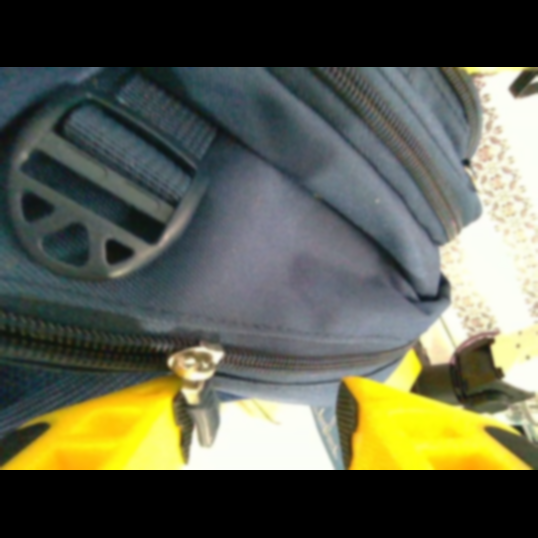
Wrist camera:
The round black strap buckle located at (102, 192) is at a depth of 6.8cm.
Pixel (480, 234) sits 67.2cm from the camera.
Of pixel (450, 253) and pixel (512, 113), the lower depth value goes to pixel (512, 113).
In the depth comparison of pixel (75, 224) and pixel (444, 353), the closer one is pixel (75, 224).
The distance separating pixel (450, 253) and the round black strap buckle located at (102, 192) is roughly 78.4cm.
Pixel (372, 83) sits 8.9cm from the camera.
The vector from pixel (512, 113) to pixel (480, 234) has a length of 22.5cm.
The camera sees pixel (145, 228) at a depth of 7.3cm.
